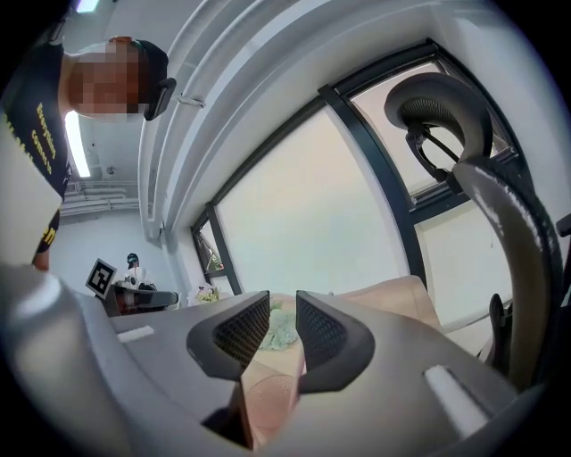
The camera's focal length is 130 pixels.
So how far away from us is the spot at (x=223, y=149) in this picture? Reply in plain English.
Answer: Close to 0.863 m.
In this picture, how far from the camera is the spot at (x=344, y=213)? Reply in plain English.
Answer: It's roughly 0.766 m from the lens.
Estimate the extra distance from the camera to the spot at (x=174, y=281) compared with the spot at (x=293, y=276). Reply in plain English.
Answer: Around 0.992 m, I think.
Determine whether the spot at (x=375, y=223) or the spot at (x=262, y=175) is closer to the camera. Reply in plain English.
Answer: The spot at (x=375, y=223).
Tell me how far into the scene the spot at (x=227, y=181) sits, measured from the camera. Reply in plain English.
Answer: 1.288 m or so.
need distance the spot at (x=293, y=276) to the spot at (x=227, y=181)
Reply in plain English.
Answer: 1.108 m or so.
